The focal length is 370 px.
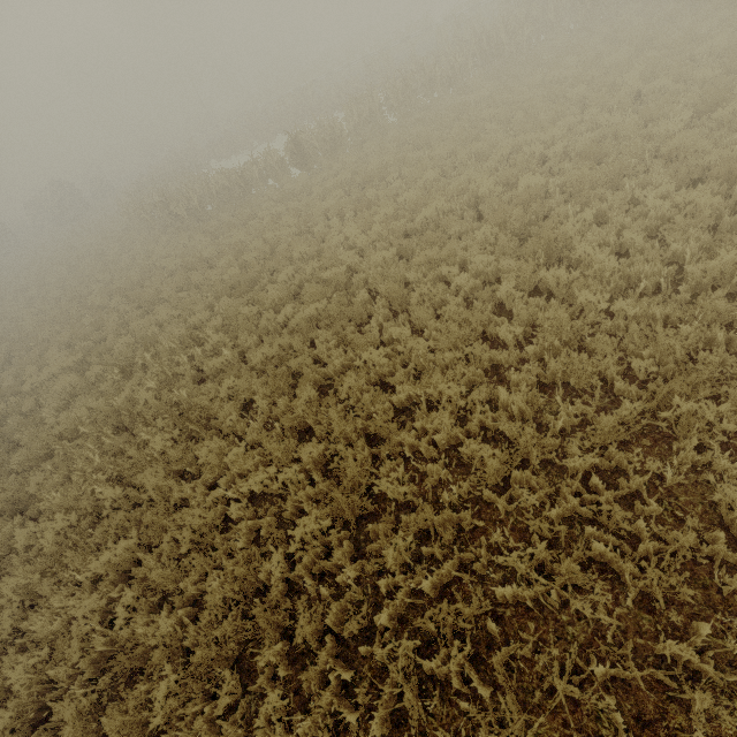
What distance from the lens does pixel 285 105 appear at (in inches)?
1174

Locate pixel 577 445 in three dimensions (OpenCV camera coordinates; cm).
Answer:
(273, 100, 482)

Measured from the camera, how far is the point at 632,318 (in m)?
5.74

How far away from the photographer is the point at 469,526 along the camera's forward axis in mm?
4676

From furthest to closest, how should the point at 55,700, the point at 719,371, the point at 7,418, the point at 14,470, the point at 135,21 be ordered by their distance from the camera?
1. the point at 135,21
2. the point at 7,418
3. the point at 14,470
4. the point at 55,700
5. the point at 719,371

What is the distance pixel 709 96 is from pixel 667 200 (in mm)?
3840

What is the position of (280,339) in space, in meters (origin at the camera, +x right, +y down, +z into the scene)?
(-1.94, -0.65, 8.12)

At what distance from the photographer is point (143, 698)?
176 inches

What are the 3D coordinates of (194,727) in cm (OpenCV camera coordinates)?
(-191, 393, 404)

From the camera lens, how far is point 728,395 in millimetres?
4297

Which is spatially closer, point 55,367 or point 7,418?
point 7,418

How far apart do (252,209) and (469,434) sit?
1557cm

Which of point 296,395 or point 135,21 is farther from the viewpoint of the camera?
point 135,21

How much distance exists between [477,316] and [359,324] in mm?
2937

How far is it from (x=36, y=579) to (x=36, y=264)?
30354mm

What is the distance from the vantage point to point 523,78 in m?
15.1

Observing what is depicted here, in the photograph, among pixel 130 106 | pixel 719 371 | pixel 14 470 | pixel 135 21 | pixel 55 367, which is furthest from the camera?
pixel 130 106

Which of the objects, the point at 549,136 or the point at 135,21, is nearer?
the point at 549,136

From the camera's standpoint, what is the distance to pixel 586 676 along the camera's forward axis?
345 cm

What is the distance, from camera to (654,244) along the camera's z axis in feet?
21.0
